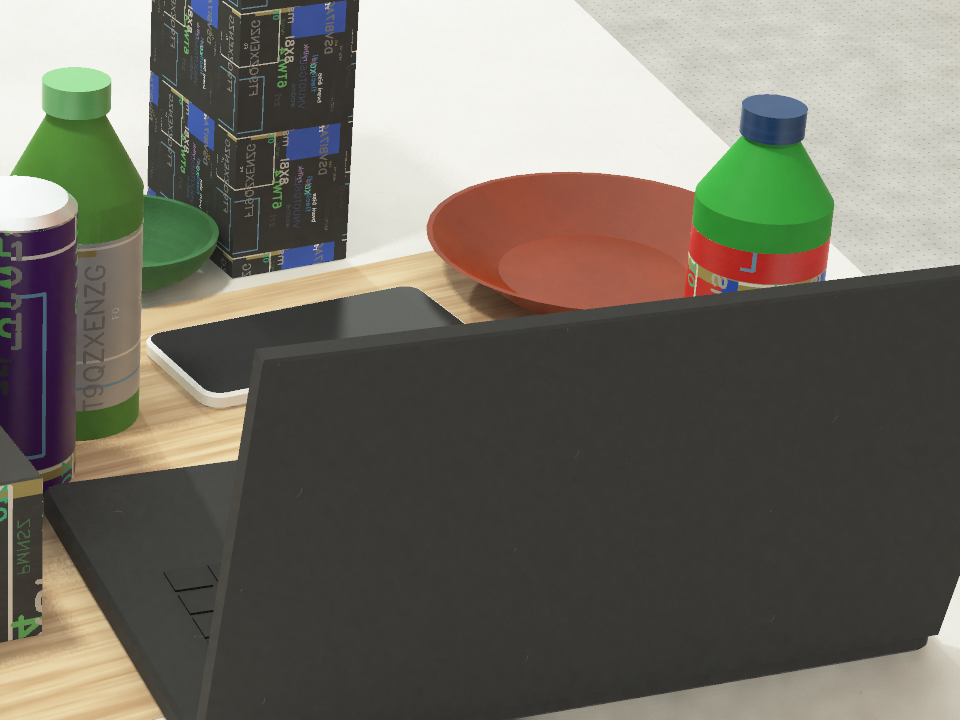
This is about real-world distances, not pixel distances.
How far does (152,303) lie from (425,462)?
1.523 ft

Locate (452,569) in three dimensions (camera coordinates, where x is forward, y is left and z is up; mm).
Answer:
(1177, 10, -77)

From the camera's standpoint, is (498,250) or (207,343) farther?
(498,250)

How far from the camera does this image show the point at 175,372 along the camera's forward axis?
1491mm

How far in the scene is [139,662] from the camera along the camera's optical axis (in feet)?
4.122

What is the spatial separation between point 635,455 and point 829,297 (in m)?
0.091

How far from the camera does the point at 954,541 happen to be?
1.277 m

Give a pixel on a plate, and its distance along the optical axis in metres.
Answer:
(568, 239), 1.664 metres

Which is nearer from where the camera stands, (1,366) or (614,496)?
(614,496)

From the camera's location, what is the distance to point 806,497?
48.21 inches

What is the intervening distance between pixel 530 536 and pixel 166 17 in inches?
20.73

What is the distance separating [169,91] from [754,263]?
0.342 meters

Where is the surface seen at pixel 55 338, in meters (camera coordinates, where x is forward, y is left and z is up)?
(1.350, 0.179, 0.009)

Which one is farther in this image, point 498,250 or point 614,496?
point 498,250

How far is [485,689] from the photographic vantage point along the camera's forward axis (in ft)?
4.037

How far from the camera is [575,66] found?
1.906 m

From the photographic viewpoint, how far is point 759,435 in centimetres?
119.0

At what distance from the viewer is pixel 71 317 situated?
4.450 ft
